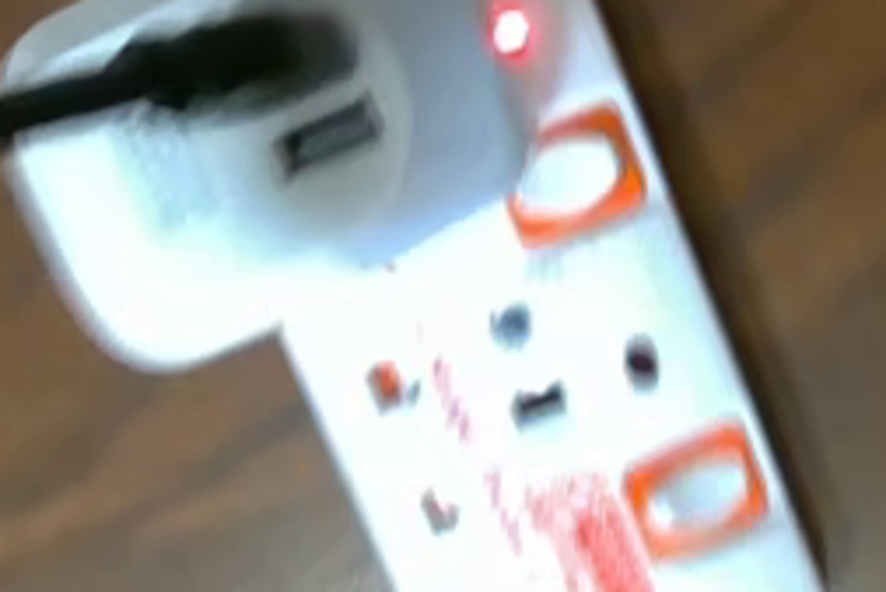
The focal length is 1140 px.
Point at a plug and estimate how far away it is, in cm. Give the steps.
Pixel: (215, 215)
Edge pixels: (40, 239), (484, 0)
Size in the image = √((484 - 40)² + (239 - 0)²) = 504 px
True size ≈ 6.7 cm
Distance from the camera = focal length · true size / size in the image = 1140 · 6.7 / 504 = 15.2 cm
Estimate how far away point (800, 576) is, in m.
0.185
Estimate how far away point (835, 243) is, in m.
0.190
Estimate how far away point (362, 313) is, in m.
0.179
